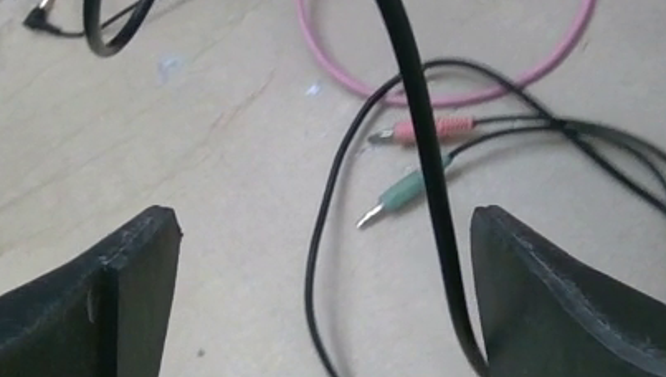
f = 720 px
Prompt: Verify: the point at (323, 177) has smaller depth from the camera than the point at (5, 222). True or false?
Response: true

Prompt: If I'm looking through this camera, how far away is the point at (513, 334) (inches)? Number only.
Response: 4.6

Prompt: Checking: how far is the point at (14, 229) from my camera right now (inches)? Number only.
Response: 14.7

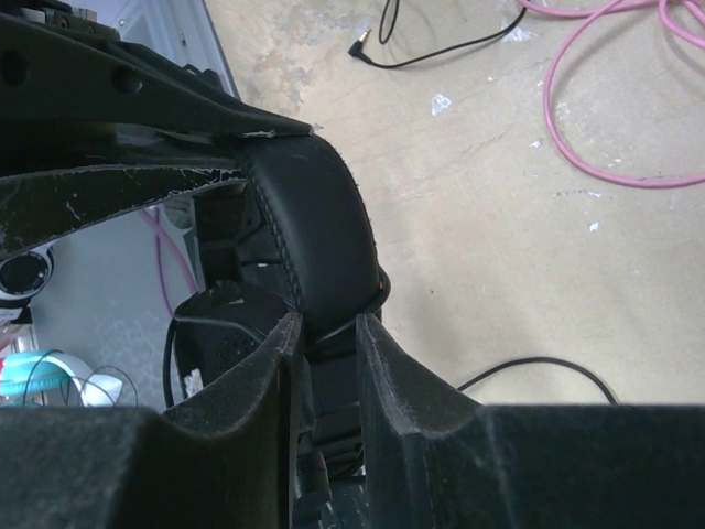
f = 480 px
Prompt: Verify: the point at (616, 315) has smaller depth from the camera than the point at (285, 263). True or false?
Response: false

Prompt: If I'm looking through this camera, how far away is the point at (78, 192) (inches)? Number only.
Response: 5.1

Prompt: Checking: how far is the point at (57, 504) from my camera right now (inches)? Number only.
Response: 1.2

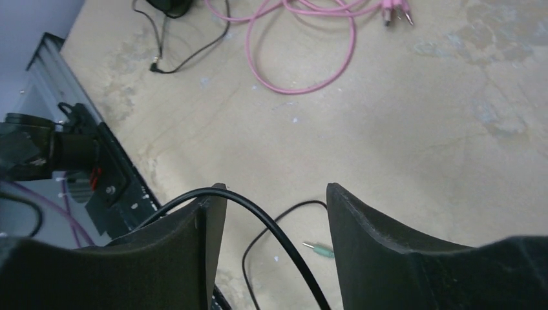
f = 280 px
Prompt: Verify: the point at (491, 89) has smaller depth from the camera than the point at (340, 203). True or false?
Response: false

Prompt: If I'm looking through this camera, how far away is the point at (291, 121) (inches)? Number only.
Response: 13.0

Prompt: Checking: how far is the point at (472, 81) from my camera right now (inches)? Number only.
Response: 10.0

